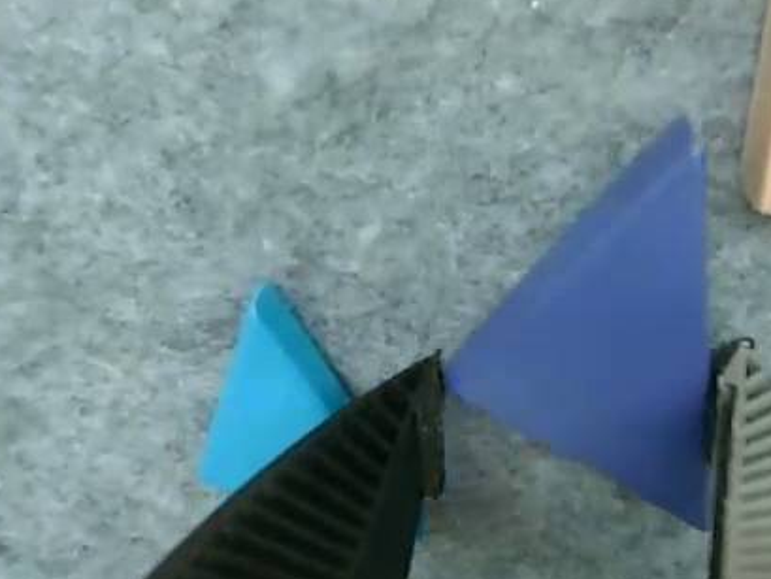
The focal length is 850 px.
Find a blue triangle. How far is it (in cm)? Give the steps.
Pixel: (592, 361)
Opposite edges: (487, 319), (706, 322)
Span in pixels = sqrt((706 - 487)^2 + (322 - 319)^2) = 219 px
Physical span: about 2.8 cm
Distance = focal length * physical span / span in pixels = 850 * 2.8 / 219 = 10.9 cm
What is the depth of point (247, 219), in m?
0.11
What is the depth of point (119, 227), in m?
0.11
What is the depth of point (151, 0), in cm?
9.3
